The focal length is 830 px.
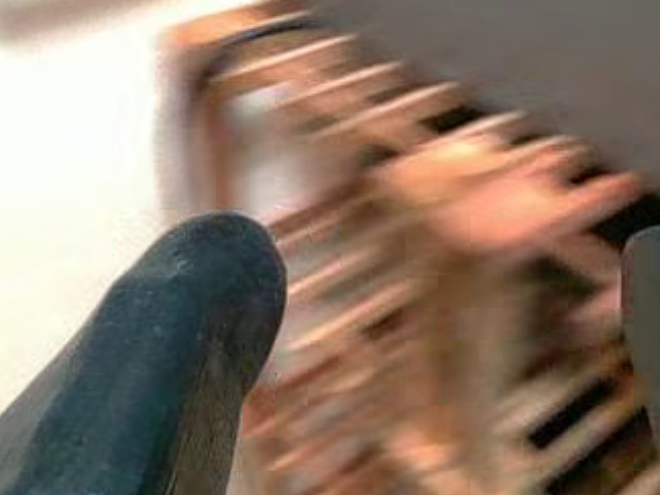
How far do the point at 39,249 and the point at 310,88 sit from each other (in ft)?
0.681

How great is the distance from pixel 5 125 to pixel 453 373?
278 millimetres

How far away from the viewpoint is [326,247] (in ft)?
2.068

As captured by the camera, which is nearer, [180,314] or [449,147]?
[180,314]

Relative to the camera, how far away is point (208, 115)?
51.9 centimetres

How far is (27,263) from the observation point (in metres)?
0.519

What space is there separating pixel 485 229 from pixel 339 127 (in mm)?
111

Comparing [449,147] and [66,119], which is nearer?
[449,147]

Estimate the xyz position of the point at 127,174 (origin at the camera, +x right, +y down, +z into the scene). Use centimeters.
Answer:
(-12.7, -4.6, 52.6)

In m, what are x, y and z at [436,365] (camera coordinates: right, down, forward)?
(0.054, 0.059, 0.421)

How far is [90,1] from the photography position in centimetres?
45.2

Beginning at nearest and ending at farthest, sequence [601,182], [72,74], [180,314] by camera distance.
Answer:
[180,314], [601,182], [72,74]

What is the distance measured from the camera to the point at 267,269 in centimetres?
9.5

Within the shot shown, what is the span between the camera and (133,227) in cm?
55.0

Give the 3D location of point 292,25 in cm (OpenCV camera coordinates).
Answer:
(-2.3, -13.3, 49.0)

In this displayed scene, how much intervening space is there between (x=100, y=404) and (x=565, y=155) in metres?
0.325

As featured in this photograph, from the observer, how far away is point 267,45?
47.7 cm

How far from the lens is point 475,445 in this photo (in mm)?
421

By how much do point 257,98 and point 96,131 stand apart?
0.331ft

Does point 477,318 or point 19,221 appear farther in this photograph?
point 19,221

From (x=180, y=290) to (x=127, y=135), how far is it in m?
0.453

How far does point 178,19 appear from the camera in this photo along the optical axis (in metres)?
0.490

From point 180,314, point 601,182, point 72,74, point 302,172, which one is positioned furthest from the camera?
point 302,172
